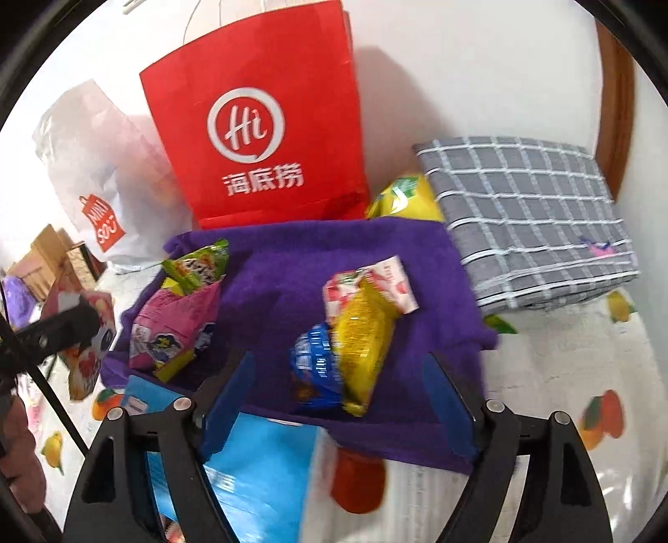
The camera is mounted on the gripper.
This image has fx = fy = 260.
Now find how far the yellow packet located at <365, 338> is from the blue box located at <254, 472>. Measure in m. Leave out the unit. 0.106
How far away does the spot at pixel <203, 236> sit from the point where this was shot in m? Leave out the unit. 0.302
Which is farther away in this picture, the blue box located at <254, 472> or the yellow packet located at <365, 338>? yellow packet
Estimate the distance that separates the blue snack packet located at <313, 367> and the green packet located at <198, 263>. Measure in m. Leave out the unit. 0.174
